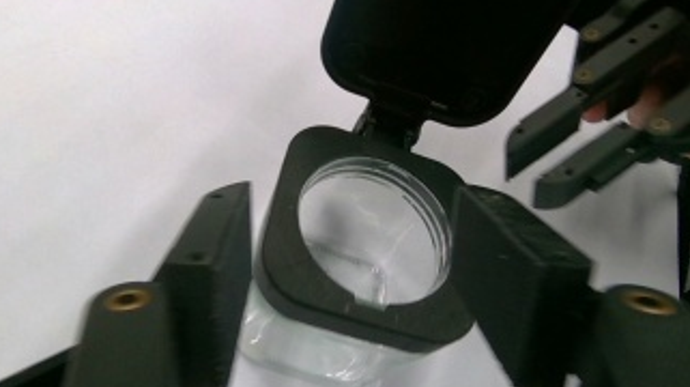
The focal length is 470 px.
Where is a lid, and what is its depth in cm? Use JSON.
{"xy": [446, 24], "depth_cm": 15.3}
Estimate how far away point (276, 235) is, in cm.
14.6
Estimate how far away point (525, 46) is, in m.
0.154
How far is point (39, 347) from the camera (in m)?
0.186
